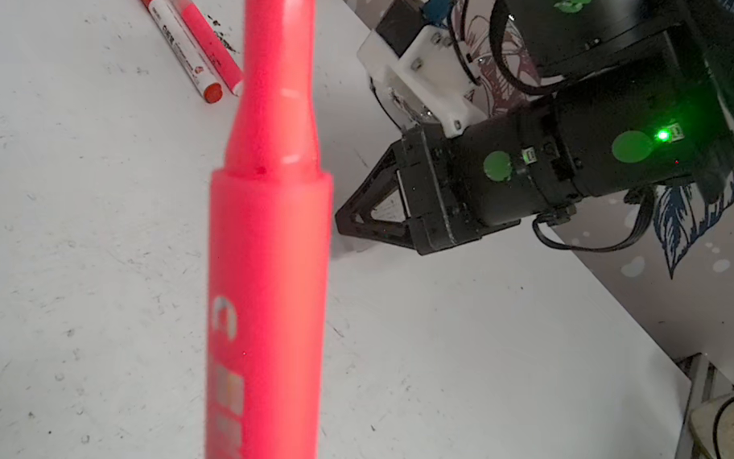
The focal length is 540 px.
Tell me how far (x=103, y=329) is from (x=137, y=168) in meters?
0.114

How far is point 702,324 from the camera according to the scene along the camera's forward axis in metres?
0.678

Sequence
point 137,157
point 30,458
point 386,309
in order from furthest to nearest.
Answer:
point 386,309 → point 137,157 → point 30,458

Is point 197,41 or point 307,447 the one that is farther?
point 197,41

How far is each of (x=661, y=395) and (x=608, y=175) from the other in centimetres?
36.2

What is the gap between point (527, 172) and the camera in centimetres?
30.8

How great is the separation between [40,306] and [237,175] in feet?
0.753

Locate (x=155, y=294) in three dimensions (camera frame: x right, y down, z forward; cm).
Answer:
(-11.6, 3.3, 28.1)

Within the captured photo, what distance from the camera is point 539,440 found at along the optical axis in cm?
41.8

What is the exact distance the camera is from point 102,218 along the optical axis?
0.286 metres

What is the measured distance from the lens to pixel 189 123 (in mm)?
383

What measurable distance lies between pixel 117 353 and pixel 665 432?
0.479m

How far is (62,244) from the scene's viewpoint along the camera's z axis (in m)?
0.260

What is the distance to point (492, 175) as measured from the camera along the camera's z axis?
0.316m

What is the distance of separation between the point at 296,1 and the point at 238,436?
46 mm

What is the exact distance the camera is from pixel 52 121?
304 mm

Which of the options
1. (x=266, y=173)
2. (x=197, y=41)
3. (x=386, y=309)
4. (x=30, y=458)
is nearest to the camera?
(x=266, y=173)

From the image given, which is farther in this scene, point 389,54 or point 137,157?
point 389,54

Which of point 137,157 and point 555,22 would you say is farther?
point 137,157

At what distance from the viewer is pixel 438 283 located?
0.457m

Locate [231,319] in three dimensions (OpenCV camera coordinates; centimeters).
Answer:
(-1.6, 0.9, 6.0)

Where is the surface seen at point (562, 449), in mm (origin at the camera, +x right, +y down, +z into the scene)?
(132, 146, 427)

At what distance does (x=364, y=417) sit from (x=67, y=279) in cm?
18.3
